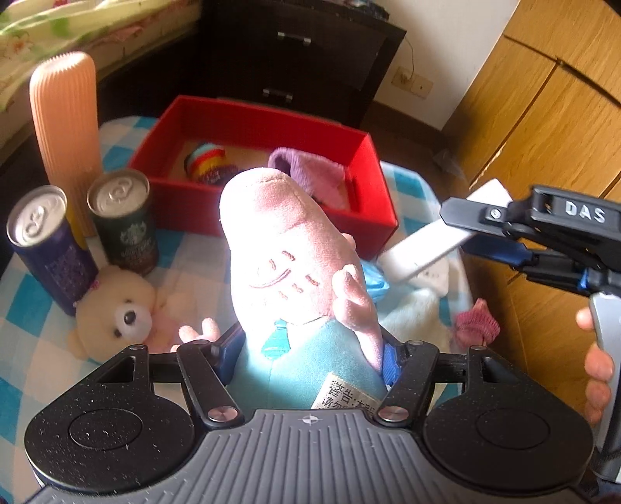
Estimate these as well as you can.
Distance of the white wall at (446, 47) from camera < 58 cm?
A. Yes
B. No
B

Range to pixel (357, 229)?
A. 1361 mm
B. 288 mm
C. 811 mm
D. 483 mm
B

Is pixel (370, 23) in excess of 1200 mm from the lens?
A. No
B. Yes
A

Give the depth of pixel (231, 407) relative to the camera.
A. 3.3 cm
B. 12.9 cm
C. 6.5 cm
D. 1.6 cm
C

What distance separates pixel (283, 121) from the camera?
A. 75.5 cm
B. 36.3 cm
B

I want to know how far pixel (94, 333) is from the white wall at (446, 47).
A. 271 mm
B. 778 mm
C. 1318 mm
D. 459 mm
C

